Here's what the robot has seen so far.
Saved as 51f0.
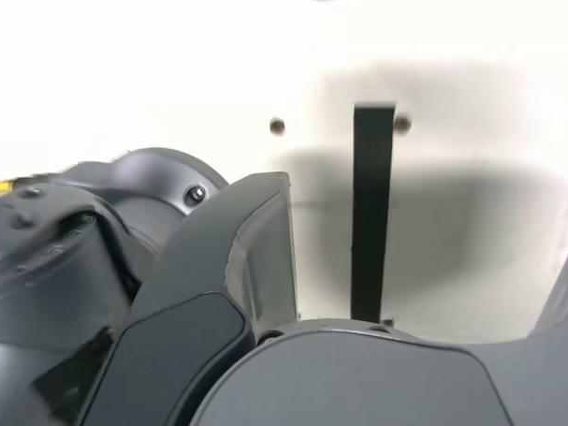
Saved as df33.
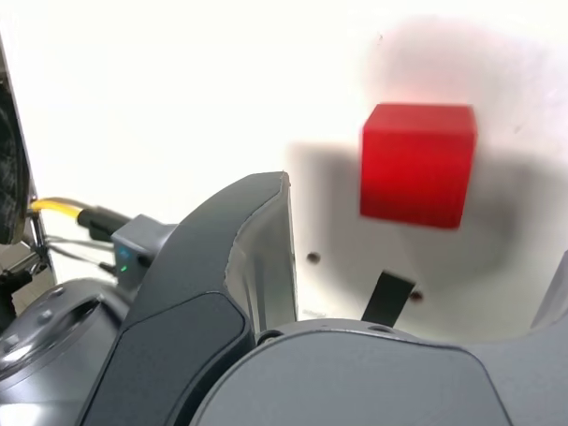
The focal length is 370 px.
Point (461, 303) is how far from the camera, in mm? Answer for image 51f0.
around 227 mm

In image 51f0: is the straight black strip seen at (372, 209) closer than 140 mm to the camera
no

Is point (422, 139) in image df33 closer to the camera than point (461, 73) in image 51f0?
yes

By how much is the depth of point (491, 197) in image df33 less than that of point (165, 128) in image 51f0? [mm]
38 mm

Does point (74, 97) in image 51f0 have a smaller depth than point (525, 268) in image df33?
no

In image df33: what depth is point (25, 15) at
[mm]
around 219 mm

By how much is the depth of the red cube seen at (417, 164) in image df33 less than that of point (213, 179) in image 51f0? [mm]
78 mm

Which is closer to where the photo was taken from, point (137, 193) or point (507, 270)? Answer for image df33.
point (507, 270)

